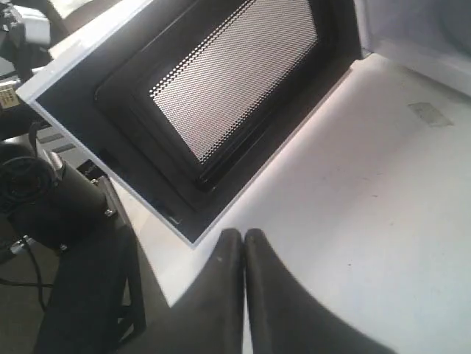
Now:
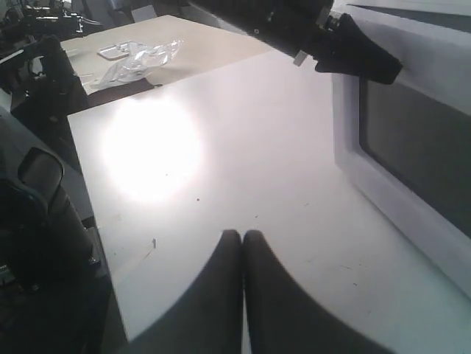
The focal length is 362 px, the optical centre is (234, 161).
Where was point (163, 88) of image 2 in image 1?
out of view
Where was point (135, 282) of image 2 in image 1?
[155, 226]
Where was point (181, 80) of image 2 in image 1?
out of view
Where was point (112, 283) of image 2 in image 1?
[134, 230]
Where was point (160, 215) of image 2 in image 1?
hidden
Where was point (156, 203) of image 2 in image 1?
hidden
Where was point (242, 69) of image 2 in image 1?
out of view
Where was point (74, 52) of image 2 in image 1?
out of view
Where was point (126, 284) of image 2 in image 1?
[147, 229]
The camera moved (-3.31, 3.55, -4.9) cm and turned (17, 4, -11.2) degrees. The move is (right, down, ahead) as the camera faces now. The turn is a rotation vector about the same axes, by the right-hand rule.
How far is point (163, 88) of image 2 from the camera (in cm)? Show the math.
In image 1: out of view, so can't triangulate
Depth by eye ≈ 110.9 cm
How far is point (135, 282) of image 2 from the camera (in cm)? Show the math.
In image 1: (155, 226)
Lens distortion: small
Corrected for the turn = (155, 226) rotated by (-17, -4, 11.2) degrees = (95, 327)
Parallax in y = 327 − 282 = 45 px
Pixels from centre = 327 − 161 = 166 px
Depth = (focal length × move down − pixels from centre × move ahead) ÷ parallax = (362 × 3.55 − 166 × (-4.9)) ÷ 45 = (1285.1 − (-813.4)) ÷ 45 = 2098.5 ÷ 45 = 46.6 cm
